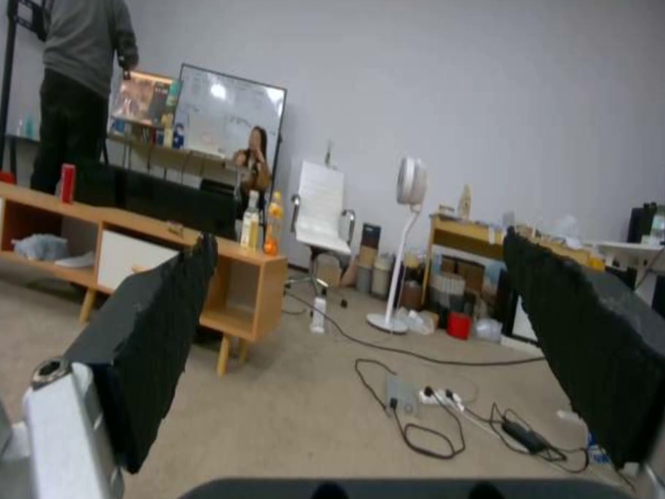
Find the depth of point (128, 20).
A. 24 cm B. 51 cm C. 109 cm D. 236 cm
D. 236 cm
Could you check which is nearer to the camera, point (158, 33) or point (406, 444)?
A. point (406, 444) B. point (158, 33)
A. point (406, 444)
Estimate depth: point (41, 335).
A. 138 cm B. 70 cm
A. 138 cm
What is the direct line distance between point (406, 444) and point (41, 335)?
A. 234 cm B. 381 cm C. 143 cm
C. 143 cm
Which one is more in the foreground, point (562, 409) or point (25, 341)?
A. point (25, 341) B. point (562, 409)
A. point (25, 341)
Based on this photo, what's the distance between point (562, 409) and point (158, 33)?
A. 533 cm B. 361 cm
A. 533 cm
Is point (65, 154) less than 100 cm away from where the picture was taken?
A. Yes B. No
B. No
